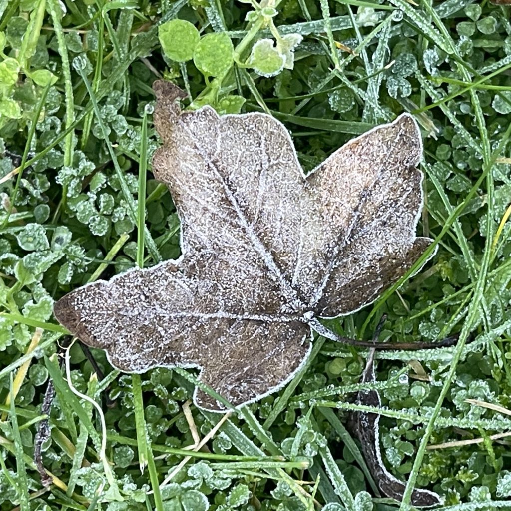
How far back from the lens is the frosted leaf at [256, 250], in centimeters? 17.0 centimeters.
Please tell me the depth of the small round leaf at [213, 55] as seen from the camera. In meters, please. 0.173 meters.
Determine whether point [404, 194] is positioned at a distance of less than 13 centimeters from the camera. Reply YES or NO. NO.
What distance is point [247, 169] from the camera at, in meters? 0.169 meters.
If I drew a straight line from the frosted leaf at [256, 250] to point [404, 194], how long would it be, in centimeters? 2.8 centimeters.
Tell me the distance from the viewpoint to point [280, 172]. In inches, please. 6.7 inches.
